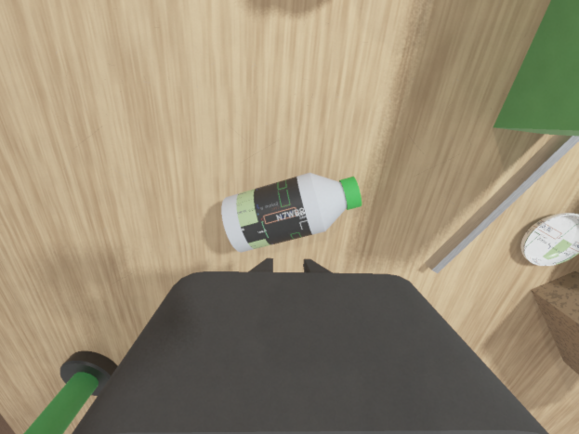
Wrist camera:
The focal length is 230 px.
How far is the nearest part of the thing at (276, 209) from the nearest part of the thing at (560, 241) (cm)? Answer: 19.4
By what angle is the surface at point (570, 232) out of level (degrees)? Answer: 1
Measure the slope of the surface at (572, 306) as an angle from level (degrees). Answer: 90
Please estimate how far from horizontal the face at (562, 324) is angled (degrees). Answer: 90
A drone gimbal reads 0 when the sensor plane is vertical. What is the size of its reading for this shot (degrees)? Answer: 68
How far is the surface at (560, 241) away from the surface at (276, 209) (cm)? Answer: 32.3
